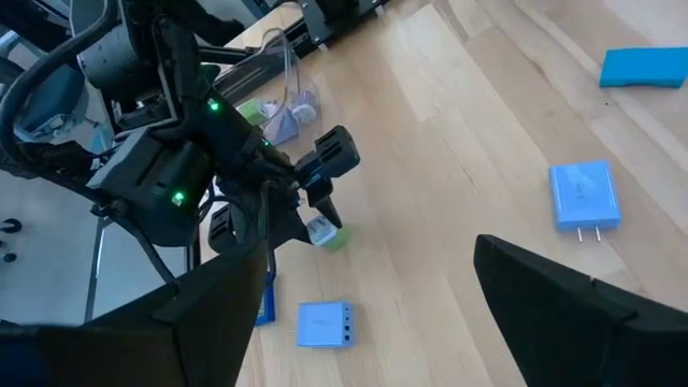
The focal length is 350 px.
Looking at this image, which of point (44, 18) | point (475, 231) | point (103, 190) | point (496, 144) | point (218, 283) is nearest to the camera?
point (218, 283)

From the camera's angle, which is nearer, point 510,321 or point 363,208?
point 510,321

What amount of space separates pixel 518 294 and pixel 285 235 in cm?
24.7

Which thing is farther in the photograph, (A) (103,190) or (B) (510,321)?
(A) (103,190)

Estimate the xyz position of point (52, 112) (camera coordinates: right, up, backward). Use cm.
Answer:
(-171.1, 46.5, -203.5)

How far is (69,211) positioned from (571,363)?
312.6 cm

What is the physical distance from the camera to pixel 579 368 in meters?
0.066

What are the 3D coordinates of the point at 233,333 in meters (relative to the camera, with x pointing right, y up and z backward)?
(-0.026, -0.034, -0.082)

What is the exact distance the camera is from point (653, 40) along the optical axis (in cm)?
34.8

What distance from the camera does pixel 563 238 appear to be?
0.317 metres

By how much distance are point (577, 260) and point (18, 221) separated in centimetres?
365.6

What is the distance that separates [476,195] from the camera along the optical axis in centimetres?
37.0

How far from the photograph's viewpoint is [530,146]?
364 mm

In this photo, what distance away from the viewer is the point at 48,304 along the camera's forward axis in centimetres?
211.4

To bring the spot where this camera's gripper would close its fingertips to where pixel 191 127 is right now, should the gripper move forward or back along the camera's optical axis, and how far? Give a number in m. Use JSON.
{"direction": "forward", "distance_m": 0.142}

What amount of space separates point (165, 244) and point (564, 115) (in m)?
0.396

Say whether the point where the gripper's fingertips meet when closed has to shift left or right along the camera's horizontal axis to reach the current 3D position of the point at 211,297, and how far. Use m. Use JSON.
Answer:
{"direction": "left", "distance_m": 0.037}

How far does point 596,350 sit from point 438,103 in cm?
40.8

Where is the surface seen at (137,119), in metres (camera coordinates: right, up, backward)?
(-0.147, 0.051, -0.248)

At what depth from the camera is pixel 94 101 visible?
7.360ft

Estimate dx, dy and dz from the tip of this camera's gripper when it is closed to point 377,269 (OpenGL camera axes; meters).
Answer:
(0.029, -0.068, -0.280)

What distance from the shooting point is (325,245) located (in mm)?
409

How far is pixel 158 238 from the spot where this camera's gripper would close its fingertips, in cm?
20.4

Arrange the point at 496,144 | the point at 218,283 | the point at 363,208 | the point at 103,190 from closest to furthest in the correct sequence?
the point at 218,283 < the point at 103,190 < the point at 496,144 < the point at 363,208

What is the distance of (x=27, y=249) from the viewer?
2.532m

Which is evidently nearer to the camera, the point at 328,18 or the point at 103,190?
the point at 103,190

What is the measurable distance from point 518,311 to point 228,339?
0.069m
